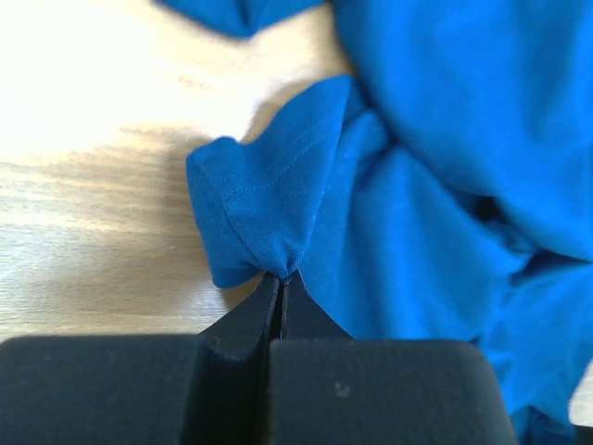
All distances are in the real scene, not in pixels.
> How far is the spot at 68,342 located from the spot at 381,277?
16 cm
> Quick one: depth of the spot at 177,87?
15 cm
> i need the depth for the spot at 334,364
3 cm
> Which of these two is further from the camera: the spot at 68,342, the spot at 303,115?
The spot at 303,115
> How far back from the lens is the spot at 320,213?
17 cm
